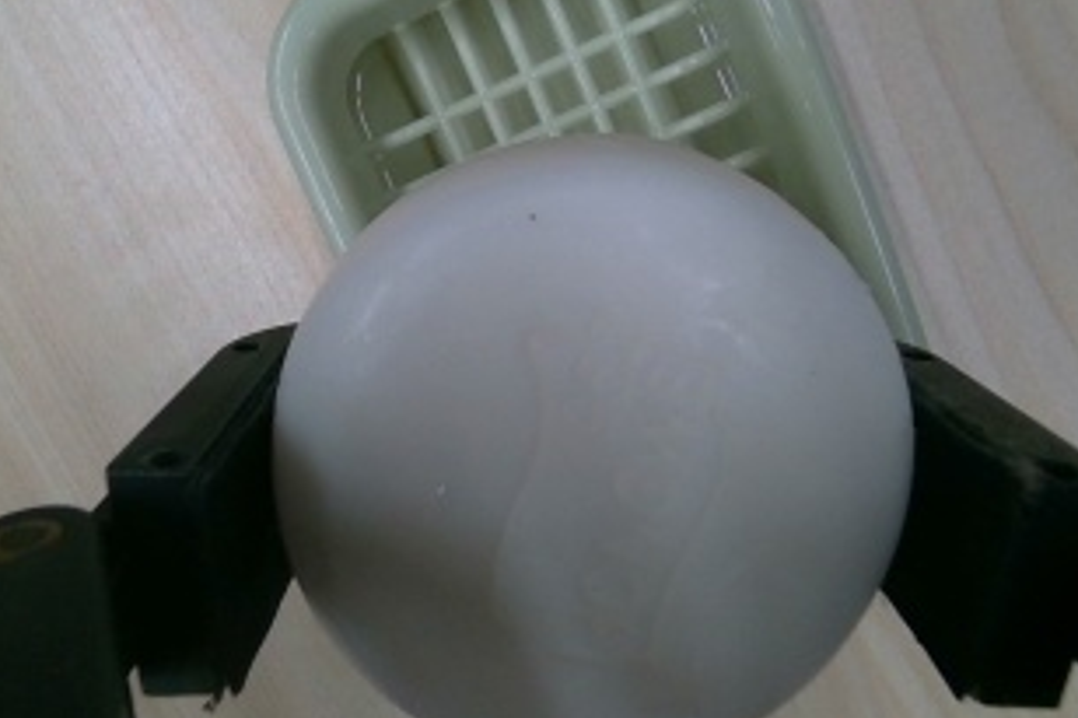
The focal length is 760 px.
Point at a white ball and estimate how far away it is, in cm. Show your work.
Position in the image: (593, 411)
Endpoints: (278, 436), (911, 436)
Span in pixels = 911 − 278 = 633 px
Physical span ≈ 6.1 cm
Depth = focal length × physical span / span in pixels = 760 × 6.1 / 633 = 7.3 cm
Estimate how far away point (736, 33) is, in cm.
12.4
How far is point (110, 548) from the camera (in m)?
0.07
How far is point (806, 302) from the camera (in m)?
0.07
